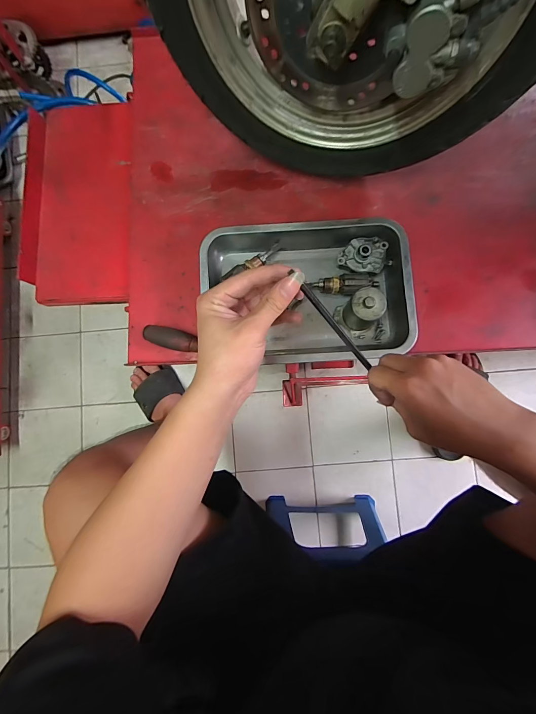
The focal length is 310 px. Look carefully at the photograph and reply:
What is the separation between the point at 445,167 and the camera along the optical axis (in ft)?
1.681

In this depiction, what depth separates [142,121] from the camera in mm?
554

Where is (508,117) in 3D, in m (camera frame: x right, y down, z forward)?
(0.395, -0.393, 0.515)

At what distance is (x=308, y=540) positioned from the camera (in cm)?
77.4

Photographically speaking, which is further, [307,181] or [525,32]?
[307,181]

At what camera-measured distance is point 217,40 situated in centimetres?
36.7

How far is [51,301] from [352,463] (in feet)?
2.431

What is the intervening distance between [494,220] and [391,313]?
0.761ft

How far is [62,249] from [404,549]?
723 mm

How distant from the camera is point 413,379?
0.287m

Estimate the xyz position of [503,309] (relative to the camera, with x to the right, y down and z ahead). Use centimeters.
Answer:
(36.1, -7.4, 48.1)

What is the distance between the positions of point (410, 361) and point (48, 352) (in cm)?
93.3

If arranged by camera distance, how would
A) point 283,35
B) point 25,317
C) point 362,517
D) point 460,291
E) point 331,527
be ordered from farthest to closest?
point 25,317, point 331,527, point 362,517, point 460,291, point 283,35

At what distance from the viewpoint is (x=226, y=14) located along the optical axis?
355mm

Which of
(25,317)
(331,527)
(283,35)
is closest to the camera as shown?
(283,35)

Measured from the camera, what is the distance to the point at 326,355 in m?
0.455

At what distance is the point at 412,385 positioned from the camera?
0.937 ft

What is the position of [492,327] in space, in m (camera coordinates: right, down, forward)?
(0.344, -0.045, 0.480)

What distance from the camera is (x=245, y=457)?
80.6cm

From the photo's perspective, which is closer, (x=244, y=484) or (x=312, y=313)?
(x=312, y=313)

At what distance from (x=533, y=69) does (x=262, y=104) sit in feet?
0.996

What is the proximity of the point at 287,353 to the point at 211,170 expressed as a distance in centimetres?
35.0

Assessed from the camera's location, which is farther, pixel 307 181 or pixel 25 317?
pixel 25 317
